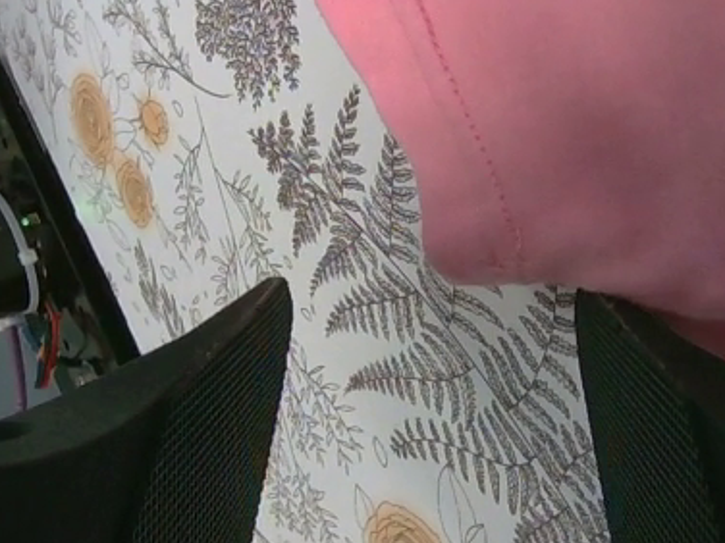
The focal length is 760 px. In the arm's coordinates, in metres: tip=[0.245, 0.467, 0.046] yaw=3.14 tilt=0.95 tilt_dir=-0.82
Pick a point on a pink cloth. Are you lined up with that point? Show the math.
Pink cloth: pixel (689, 0)
Going straight down, the gripper lands at: (460, 283)
Error right in the picture ≈ 0.046 m
Error up in the picture ≈ 0.056 m
Picture right, in the arm's axes = (cos(yaw), sin(yaw)) = (cos(3.14), sin(3.14)) = (-1.000, 0.002)
Picture up, in the arm's axes = (-sin(yaw), cos(yaw)) = (-0.002, -1.000)
Move = error right * picture right + error up * picture up = 0.046 * (-1.000, 0.002) + 0.056 * (-0.002, -1.000) = (-0.046, -0.056) m
New position = tip + move = (0.245, 0.467) + (-0.046, -0.056) = (0.199, 0.411) m
Distance to move = sqrt((-0.046)^2 + (-0.056)^2) = 0.072 m
Lined up (within 0.02 m)? 0.072 >= 0.02, so no
